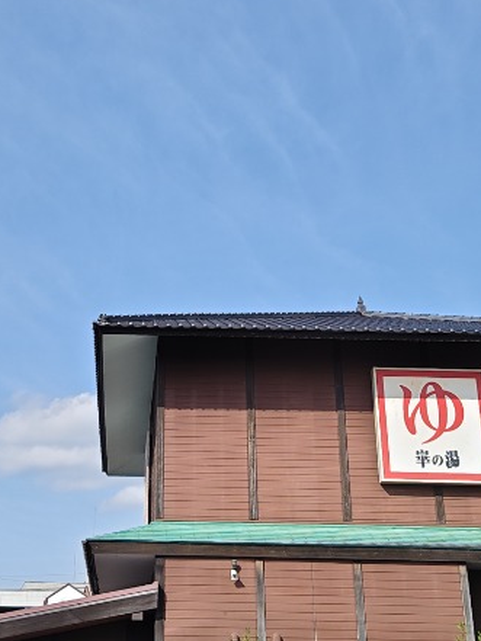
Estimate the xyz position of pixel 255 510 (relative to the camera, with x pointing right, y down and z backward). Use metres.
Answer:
(0.27, 3.94, -21.86)

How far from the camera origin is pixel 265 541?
2051cm

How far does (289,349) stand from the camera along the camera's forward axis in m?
23.0

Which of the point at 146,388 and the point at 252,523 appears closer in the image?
the point at 252,523

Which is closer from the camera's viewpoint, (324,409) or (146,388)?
(324,409)

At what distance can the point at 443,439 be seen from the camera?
74.2 feet

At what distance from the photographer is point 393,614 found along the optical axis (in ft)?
68.0

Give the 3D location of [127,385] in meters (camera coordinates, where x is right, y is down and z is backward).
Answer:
(-2.98, 1.70, -26.65)

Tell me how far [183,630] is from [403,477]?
556 centimetres

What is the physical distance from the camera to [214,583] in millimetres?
20455

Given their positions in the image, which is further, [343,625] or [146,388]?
[146,388]

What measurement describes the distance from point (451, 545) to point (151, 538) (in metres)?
5.82

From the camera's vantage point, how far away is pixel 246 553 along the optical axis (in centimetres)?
2046

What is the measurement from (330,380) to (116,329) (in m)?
4.87

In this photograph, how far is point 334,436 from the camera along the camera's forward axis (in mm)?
22529

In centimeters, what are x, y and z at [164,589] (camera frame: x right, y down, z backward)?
(-150, 516, -2034)

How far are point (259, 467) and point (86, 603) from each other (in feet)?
14.8

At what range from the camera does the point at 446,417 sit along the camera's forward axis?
22.8 meters

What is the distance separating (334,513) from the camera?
72.2 ft

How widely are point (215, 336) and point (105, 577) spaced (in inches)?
248

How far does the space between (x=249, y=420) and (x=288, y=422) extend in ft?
2.81
